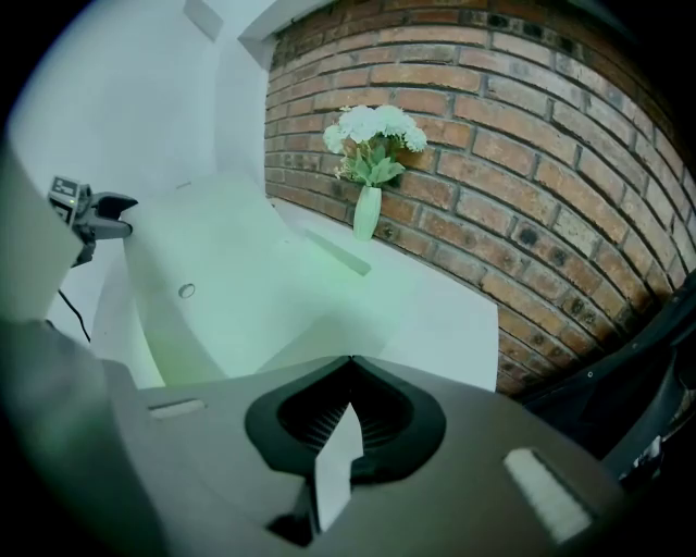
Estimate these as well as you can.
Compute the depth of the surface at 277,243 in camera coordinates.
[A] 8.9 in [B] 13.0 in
B
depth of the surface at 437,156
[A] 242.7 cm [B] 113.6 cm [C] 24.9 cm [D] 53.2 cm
C
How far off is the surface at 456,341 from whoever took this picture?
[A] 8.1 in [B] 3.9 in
A
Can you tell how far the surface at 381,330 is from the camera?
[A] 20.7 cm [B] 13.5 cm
A
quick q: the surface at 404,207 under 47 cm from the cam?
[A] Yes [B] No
A
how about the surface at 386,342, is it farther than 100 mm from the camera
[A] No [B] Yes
B
